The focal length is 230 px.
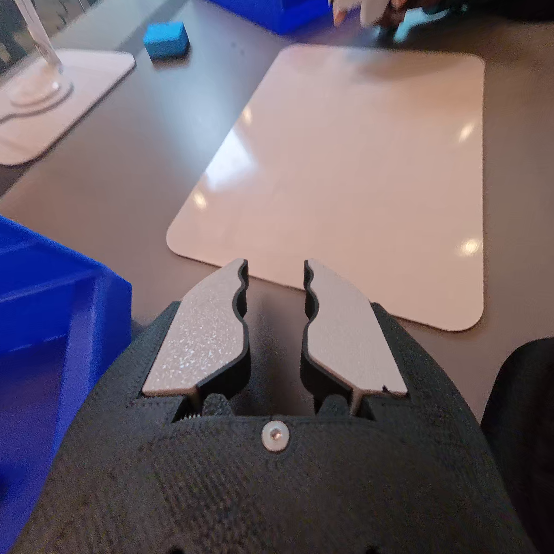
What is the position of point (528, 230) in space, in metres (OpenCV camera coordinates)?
(0.179, -0.033, 0.166)

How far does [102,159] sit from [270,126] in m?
0.178

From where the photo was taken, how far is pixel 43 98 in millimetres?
284

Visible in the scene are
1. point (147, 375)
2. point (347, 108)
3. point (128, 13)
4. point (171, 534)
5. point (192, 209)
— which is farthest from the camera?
point (128, 13)

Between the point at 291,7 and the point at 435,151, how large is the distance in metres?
0.277

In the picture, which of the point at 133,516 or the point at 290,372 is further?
the point at 290,372

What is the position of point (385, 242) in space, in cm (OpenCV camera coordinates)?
(8.0, -2.5, 17.1)

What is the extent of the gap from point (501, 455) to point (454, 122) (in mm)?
259

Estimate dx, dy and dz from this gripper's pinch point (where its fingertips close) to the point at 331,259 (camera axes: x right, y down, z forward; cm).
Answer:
(4.0, -0.4, 2.5)

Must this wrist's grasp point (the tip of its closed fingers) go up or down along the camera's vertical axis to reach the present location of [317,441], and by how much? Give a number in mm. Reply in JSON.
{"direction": "down", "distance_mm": 44}

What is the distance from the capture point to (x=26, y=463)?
5.11 inches

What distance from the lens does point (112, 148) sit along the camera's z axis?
248mm

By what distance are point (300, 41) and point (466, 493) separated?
17.41 inches

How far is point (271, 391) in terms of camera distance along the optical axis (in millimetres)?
137

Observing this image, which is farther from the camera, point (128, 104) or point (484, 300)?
point (128, 104)

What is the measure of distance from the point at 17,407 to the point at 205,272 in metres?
0.139

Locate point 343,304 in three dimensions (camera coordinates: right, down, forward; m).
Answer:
(0.027, 0.011, 0.093)

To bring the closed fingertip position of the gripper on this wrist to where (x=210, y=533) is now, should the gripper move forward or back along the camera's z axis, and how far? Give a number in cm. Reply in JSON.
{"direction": "back", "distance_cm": 10.7}

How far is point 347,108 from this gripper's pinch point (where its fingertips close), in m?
0.203

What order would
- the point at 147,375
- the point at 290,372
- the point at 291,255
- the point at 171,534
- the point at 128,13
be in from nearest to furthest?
the point at 171,534 < the point at 147,375 < the point at 290,372 < the point at 291,255 < the point at 128,13

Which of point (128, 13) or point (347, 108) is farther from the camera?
point (128, 13)

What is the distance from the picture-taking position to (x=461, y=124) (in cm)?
21.5

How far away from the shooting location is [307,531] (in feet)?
0.125

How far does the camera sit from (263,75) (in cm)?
28.1

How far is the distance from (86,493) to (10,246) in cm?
10.9

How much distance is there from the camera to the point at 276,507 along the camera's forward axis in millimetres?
41

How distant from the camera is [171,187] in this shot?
0.215 metres
